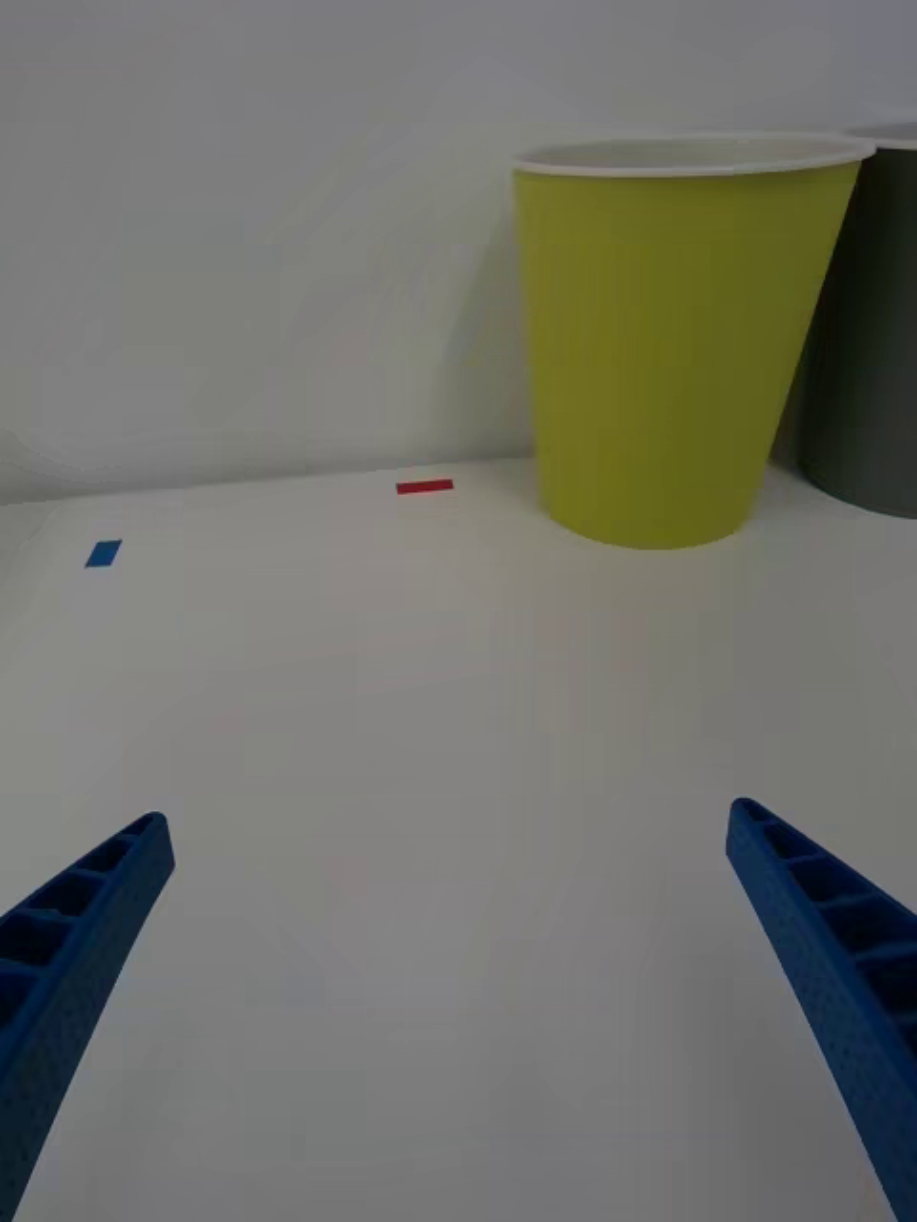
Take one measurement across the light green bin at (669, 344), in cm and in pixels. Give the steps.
True size ≈ 27.7 cm
Edge pixels: (693, 135), (711, 542)
Size in the image = √((711 - 693)² + (542 - 135)²) = 407 px
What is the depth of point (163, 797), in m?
0.349
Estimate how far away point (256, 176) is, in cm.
51.8
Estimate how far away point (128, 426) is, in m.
0.617
